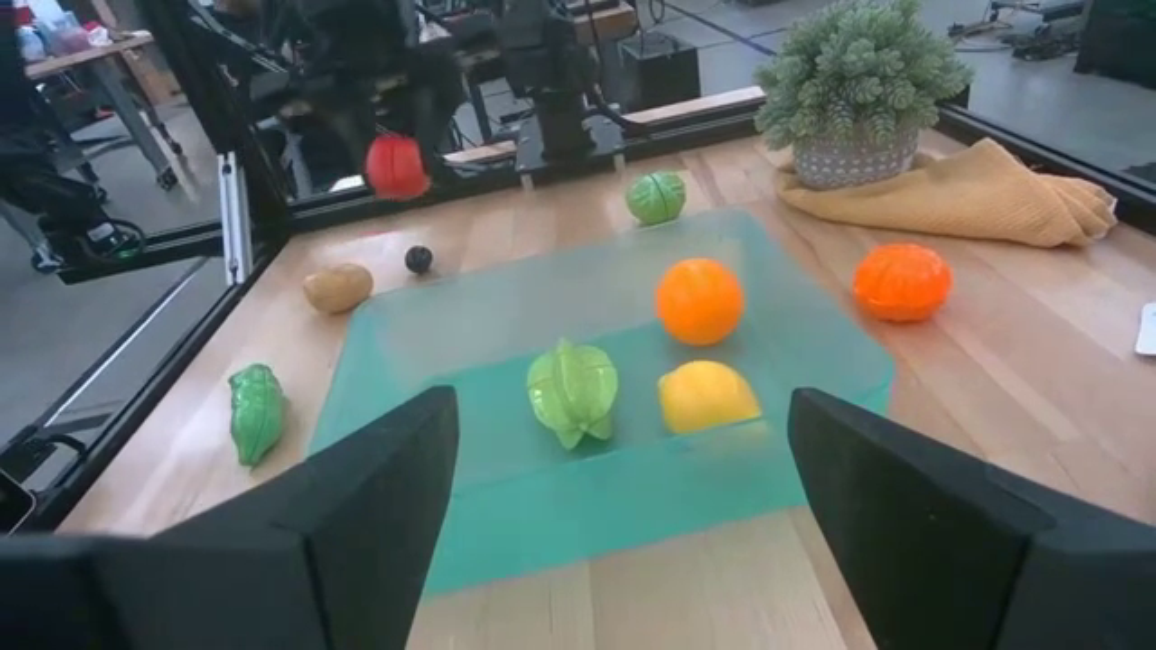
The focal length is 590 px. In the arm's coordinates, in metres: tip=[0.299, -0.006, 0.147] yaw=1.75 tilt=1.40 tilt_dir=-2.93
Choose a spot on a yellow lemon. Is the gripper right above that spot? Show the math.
Yellow lemon: pixel (708, 399)
Spot straight below the gripper: below the image
Error right in the image ≈ 0.031 m
Error up in the image ≈ 0.144 m
Image right, in the arm's axes = (cos(yaw), sin(yaw)) = (cos(1.75), sin(1.75)) = (-0.178, 0.984)
Image up, in the arm's axes = (-sin(yaw), cos(yaw)) = (-0.984, -0.178)
Move = error right · image right + error up · image up = 0.031 · (-0.178, 0.984) + 0.144 · (-0.984, -0.178) = (-0.147, 0.005) m
New position = tip + move = (0.299, -0.006) + (-0.147, 0.005) = (0.152, -0.001) m
Distance to move = √((-0.147)² + 0.005²) = 0.147 m
Lined up (within 0.02 m)? 0.147 ≥ 0.02, so no
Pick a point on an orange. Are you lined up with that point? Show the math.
Orange: pixel (699, 289)
Spot straight below the gripper: below the image
Error right in the image ≈ 0.044 m
Error up in the image ≈ 0.226 m
Image right, in the arm's axes = (cos(yaw), sin(yaw)) = (cos(1.75), sin(1.75)) = (-0.178, 0.984)
Image up, in the arm's axes = (-sin(yaw), cos(yaw)) = (-0.984, -0.178)
Move = error right · image right + error up · image up = 0.044 · (-0.178, 0.984) + 0.226 · (-0.984, -0.178) = (-0.230, 0.003) m
New position = tip + move = (0.299, -0.006) + (-0.230, 0.003) = (0.069, -0.003) m
Distance to move = √((-0.230)² + 0.003²) = 0.230 m
Lined up (within 0.02 m)? 0.230 ≥ 0.02, so no
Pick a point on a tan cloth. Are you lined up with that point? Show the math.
Tan cloth: pixel (969, 195)
Spot straight below the gripper: below the image
Error right in the image ≈ 0.249 m
Error up in the image ≈ 0.315 m
Image right, in the arm's axes = (cos(yaw), sin(yaw)) = (cos(1.75), sin(1.75)) = (-0.178, 0.984)
Image up, in the arm's axes = (-sin(yaw), cos(yaw)) = (-0.984, -0.178)
Move = error right · image right + error up · image up = 0.249 · (-0.178, 0.984) + 0.315 · (-0.984, -0.178) = (-0.354, 0.189) m
New position = tip + move = (0.299, -0.006) + (-0.354, 0.189) = (-0.055, 0.183) m
Distance to move = √((-0.354)² + 0.189²) = 0.401 m
Lined up (within 0.02 m)? 0.401 ≥ 0.02, so no
